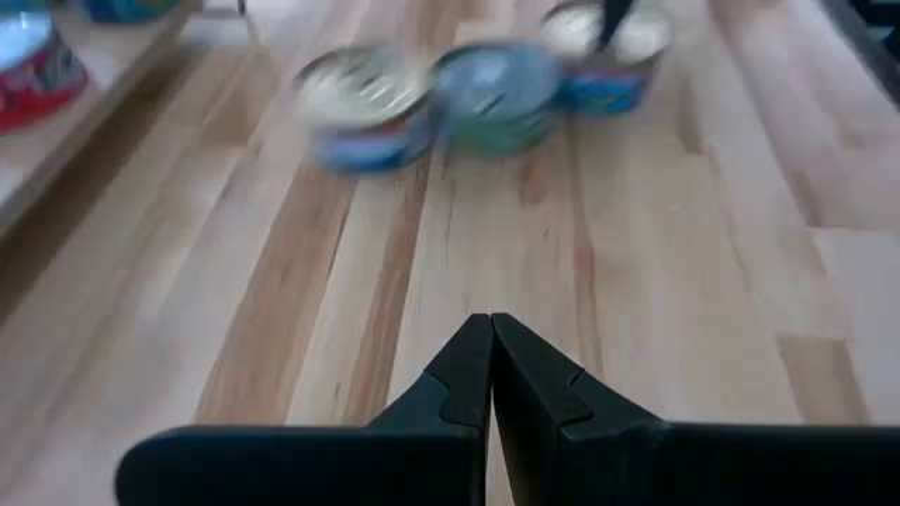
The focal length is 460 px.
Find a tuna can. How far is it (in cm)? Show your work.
Position in the image: (498, 76)
Endpoints: (440, 102), (553, 95)
Span in the image = sqrt((553 - 440)^2 + (102 - 95)^2) = 113 px
Real span: about 7.0 cm
Distance from the camera = focal length * real span / span in the image = 460 * 7.0 / 113 = 28.5 cm
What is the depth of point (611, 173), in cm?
28.7
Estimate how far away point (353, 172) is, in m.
0.296
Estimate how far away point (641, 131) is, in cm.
30.9
